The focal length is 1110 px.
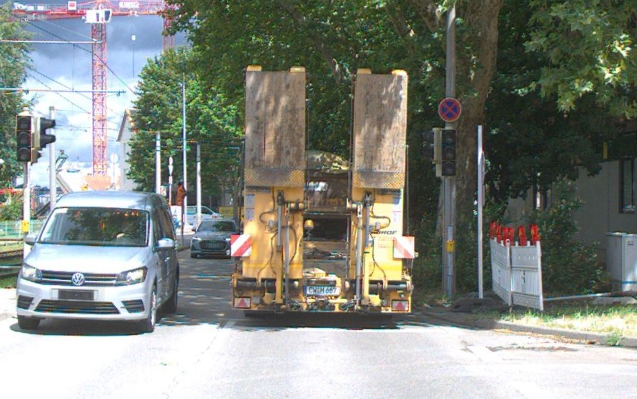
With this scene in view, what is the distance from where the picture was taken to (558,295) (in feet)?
65.8

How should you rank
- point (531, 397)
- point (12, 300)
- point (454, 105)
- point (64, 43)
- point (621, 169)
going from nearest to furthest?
point (531, 397) < point (12, 300) < point (454, 105) < point (621, 169) < point (64, 43)

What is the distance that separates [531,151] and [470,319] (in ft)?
39.0

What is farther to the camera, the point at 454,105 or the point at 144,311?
the point at 454,105

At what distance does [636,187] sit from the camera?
32.2 metres

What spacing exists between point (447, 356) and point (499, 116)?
43.9 feet

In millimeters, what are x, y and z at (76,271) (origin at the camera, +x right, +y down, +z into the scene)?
(-3161, 888, 14493)

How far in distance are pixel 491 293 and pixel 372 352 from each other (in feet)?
25.9

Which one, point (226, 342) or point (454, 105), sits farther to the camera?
point (454, 105)

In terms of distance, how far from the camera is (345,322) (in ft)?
53.2

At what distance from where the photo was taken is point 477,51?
23634 mm

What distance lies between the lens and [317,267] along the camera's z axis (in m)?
15.7

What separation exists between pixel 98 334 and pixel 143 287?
951mm

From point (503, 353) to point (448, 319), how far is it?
4.60m

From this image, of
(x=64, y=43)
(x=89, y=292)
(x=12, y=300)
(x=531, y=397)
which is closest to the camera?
(x=531, y=397)

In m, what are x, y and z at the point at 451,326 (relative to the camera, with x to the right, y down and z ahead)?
(1.89, 1.71, 15.69)

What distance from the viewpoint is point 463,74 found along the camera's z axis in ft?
78.6

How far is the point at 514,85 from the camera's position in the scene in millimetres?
24022

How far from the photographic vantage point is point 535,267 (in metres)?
20.6

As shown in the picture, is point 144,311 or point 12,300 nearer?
point 144,311

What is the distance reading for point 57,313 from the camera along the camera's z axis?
1489 centimetres

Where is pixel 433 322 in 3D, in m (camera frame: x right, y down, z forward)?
(1.70, 1.73, 16.37)

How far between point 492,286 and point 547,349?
26.0 feet
